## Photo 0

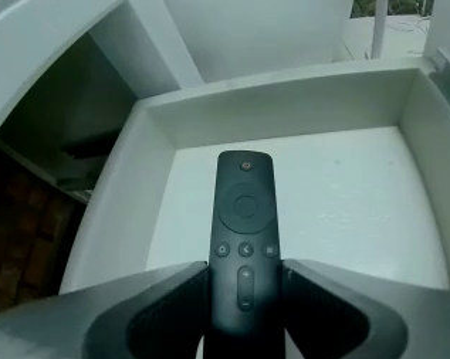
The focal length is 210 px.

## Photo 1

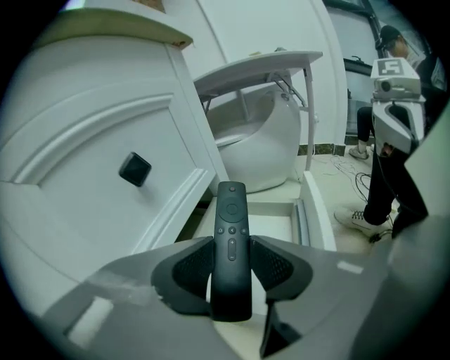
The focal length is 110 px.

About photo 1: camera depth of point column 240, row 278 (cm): 9.1
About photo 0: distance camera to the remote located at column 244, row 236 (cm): 12.0
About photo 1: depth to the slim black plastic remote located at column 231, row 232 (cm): 11.1
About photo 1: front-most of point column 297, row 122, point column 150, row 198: point column 150, row 198
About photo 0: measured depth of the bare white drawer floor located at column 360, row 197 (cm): 12.7
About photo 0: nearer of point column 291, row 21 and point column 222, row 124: point column 222, row 124
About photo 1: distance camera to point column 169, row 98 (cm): 12.8
